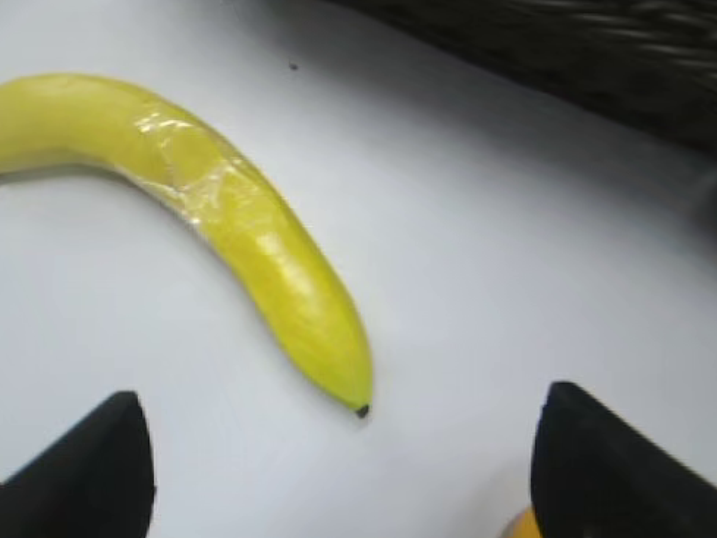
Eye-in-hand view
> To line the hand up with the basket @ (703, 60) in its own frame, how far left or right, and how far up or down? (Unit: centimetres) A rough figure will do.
Move the gripper 10 centimetres right and 5 centimetres up.
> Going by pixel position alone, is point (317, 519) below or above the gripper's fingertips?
In the picture, point (317, 519) is below the gripper's fingertips.
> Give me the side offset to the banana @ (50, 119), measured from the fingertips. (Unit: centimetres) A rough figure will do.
About 10 centimetres left.
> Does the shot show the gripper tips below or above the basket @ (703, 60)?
The gripper tips appear below the basket @ (703, 60) in the shot.
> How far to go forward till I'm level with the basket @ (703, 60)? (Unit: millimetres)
Approx. 107 millimetres.
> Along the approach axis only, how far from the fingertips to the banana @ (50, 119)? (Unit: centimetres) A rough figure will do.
16 centimetres along the approach axis.
